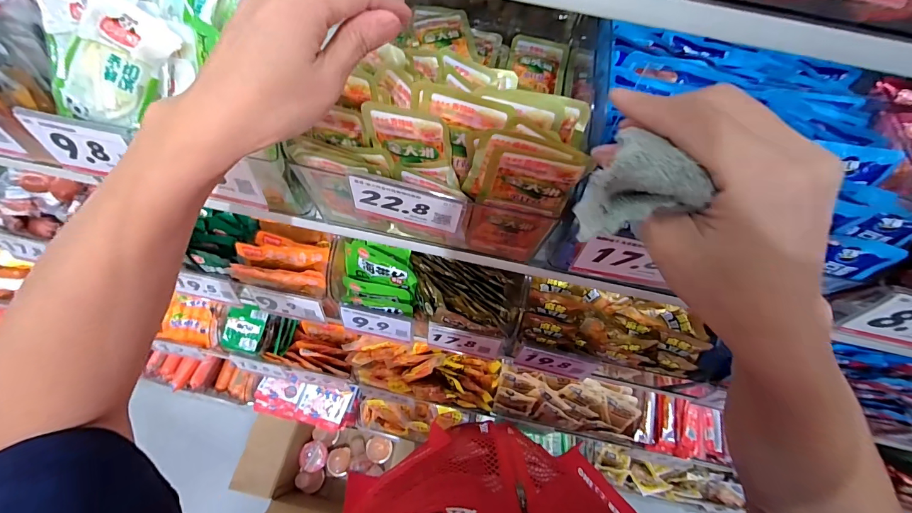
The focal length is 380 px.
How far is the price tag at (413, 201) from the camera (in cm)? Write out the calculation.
Endpoints: (350, 191), (461, 217)
Physical span ≈ 9.9 cm
Span in pixels = sqrt((461 - 350)^2 + (217 - 191)^2) = 114 px
Distance = focal length * physical span / span in pixels = 380 * 9.9 / 114 = 33.0 cm
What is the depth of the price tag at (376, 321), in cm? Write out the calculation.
Endpoints: (340, 317), (412, 333)
Physical span ≈ 10.0 cm
Span in pixels = sqrt((412 - 340)^2 + (333 - 317)^2) = 74 px
Distance = focal length * physical span / span in pixels = 380 * 10.0 / 74 = 51.4 cm
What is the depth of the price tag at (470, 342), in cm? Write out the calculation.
Endpoints: (427, 333), (501, 351)
Physical span ≈ 10.3 cm
Span in pixels = sqrt((501 - 427)^2 + (351 - 333)^2) = 76 px
Distance = focal length * physical span / span in pixels = 380 * 10.3 / 76 = 51.5 cm
